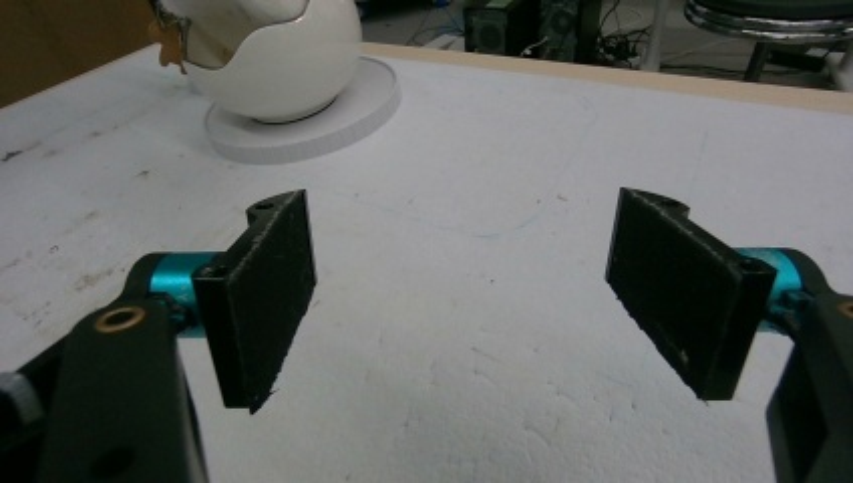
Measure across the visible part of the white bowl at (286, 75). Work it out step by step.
True span ≈ 11.9 cm
Edges: (195, 83), (359, 48)
Span in pixels = √((359 - 195)² + (83 - 48)²) = 168 px
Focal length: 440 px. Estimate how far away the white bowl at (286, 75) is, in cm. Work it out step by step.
Depth = focal length · true span / span in pixels = 440 · 11.9 / 168 = 31.2 cm
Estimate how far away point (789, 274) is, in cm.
8.0
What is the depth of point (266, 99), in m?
0.31
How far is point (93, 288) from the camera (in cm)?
25.2
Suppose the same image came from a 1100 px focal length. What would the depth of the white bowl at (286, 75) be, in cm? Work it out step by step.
Depth = focal length · true span / span in pixels = 1100 · 11.9 / 168 = 77.9 cm
